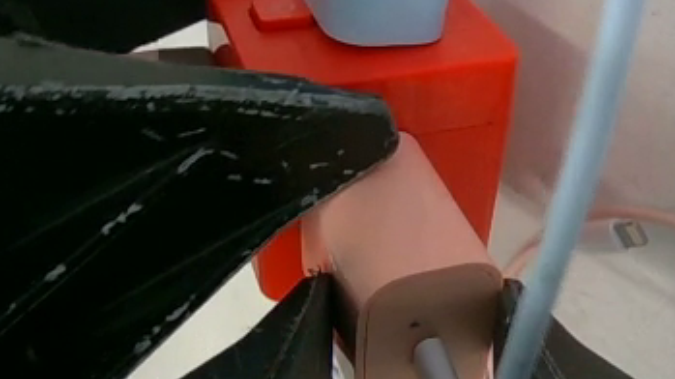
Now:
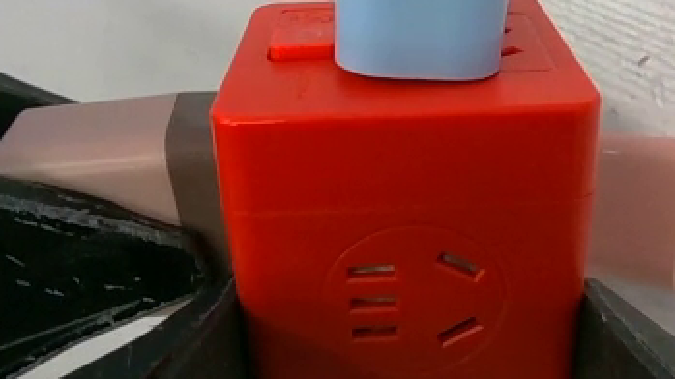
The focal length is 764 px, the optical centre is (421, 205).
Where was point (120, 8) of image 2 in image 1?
out of view
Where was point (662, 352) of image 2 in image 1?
on the gripper
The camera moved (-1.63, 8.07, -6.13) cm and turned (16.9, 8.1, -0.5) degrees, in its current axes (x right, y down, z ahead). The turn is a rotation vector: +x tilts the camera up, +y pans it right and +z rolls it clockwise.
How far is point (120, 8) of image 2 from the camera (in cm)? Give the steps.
In image 1: out of view, so can't triangulate
Depth ≈ 38.6 cm
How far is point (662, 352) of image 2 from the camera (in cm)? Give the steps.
In image 1: it moves with the camera, so can't triangulate
Depth ≈ 10.2 cm
